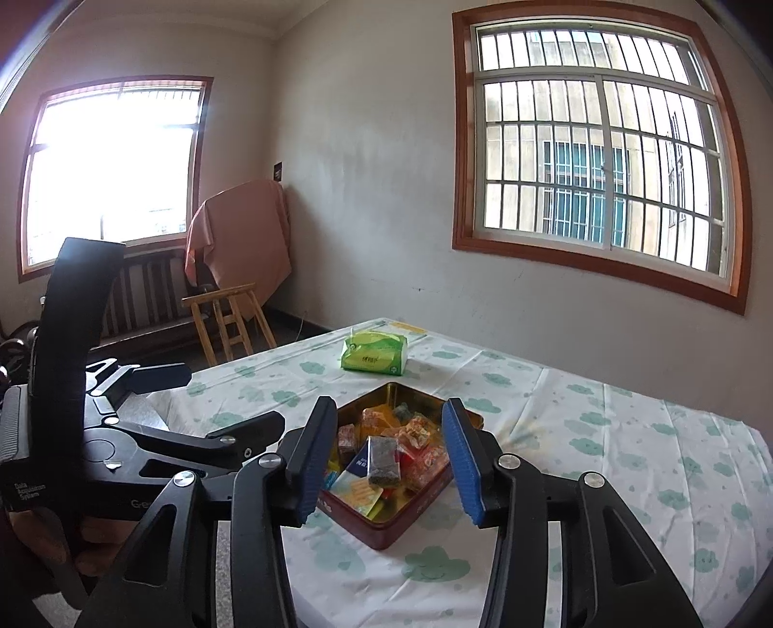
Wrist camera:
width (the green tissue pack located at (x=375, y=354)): 4 inches.
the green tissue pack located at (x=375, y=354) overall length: 5 inches.
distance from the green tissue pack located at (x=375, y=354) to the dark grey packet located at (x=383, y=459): 13 inches.
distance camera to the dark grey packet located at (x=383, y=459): 12 inches.
